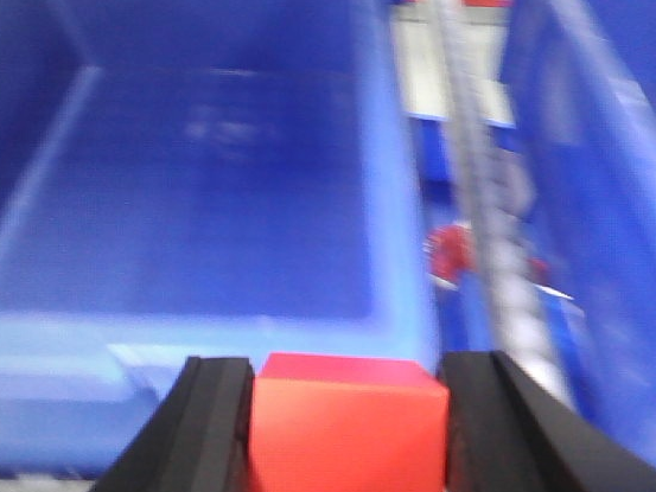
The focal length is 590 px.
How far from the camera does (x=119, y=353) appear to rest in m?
0.231

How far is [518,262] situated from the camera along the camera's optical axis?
1.631 feet

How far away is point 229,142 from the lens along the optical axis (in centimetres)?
57.3

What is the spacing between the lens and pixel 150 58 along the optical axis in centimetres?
64.3

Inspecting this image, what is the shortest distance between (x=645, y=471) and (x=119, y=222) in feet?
1.574

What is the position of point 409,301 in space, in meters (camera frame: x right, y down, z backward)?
(0.035, 0.024, -0.247)

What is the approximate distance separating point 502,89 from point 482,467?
0.612 meters

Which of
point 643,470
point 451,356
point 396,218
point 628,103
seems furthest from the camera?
point 628,103

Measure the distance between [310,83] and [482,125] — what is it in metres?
0.194

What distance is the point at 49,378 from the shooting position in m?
0.242

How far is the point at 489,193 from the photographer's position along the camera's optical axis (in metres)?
0.555

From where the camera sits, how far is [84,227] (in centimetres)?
49.3

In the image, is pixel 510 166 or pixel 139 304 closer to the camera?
pixel 139 304

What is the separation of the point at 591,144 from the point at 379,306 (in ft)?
0.771

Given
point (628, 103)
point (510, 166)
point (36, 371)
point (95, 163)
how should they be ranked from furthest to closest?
point (510, 166) > point (95, 163) > point (628, 103) > point (36, 371)

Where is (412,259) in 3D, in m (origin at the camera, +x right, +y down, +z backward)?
(0.038, 0.006, -0.261)

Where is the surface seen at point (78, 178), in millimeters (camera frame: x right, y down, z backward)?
(-224, -61, -533)

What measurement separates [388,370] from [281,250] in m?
0.378

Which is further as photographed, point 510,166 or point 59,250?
point 510,166

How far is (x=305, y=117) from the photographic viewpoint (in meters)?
0.603

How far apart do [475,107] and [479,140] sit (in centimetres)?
6.5

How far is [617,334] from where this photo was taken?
36.2cm
